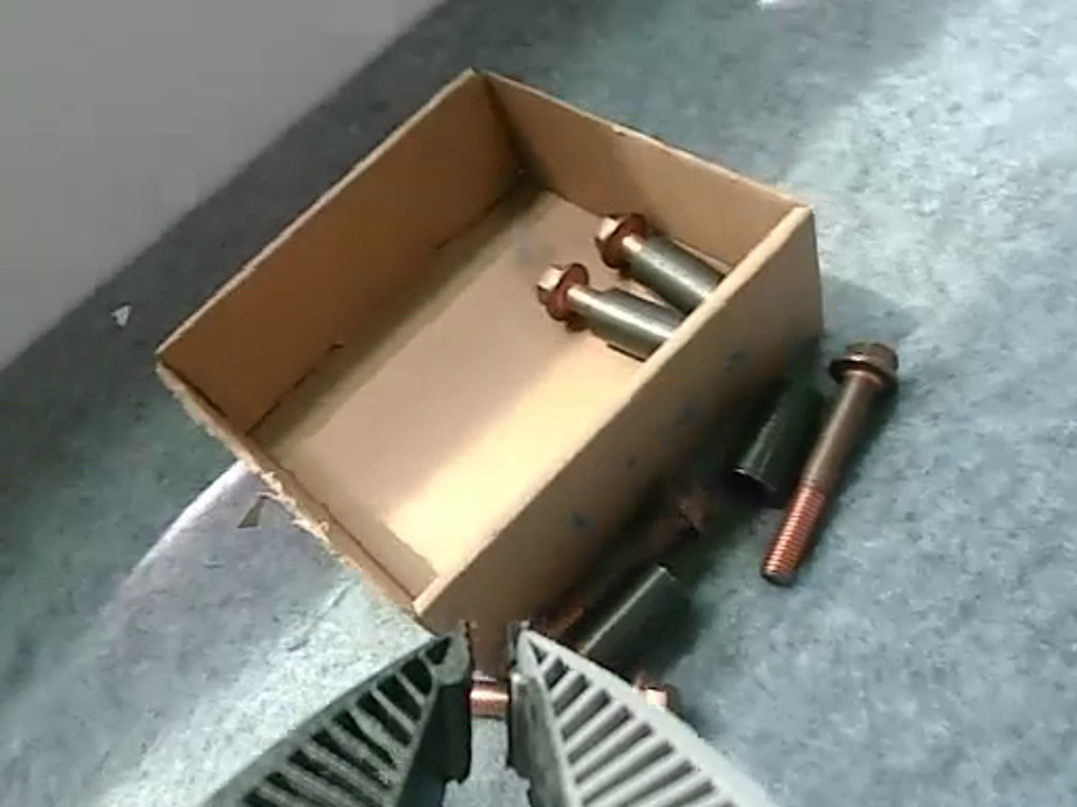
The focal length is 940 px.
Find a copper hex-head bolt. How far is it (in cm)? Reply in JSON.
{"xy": [868, 367], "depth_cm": 26.8}
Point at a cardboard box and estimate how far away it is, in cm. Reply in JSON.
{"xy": [462, 441], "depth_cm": 32.1}
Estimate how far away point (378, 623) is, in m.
0.299
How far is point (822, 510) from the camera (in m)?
0.267
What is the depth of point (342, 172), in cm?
42.4
